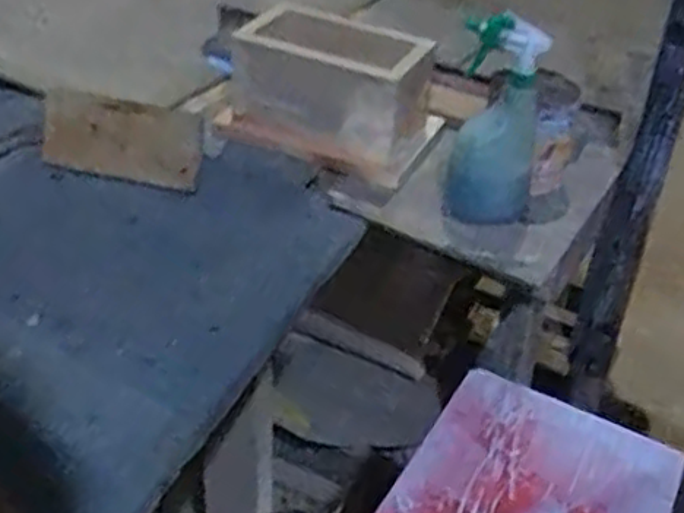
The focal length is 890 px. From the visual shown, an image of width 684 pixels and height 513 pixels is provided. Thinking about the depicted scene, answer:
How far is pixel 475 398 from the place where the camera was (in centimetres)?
85.6

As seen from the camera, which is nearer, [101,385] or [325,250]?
[101,385]

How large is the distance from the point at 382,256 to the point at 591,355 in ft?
2.30

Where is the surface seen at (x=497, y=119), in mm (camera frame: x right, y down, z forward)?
(202, -179, 1134)

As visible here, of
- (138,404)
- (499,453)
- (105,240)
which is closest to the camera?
(138,404)

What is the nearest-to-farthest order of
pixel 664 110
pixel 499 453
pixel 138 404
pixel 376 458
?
1. pixel 138 404
2. pixel 499 453
3. pixel 664 110
4. pixel 376 458

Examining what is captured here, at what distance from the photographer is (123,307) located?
2.601 ft

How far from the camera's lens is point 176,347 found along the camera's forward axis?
2.470ft

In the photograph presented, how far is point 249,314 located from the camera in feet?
2.58

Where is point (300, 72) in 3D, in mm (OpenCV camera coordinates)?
(-57, -258, 1244)

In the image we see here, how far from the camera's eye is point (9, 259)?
84.1 cm

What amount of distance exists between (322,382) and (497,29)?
3.269 feet

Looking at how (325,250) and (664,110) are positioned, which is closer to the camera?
(325,250)

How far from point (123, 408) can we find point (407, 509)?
240 millimetres

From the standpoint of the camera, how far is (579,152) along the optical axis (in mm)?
1390

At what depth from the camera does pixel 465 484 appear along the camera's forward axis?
766 mm

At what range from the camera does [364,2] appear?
1.99 meters

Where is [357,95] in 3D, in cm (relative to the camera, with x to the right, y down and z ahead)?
(2.1, -22.1, 121.3)

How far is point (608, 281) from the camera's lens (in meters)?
1.42

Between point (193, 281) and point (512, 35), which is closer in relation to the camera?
point (193, 281)

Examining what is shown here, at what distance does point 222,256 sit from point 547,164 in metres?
0.55

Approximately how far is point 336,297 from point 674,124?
1008 mm

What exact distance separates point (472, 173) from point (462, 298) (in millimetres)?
990
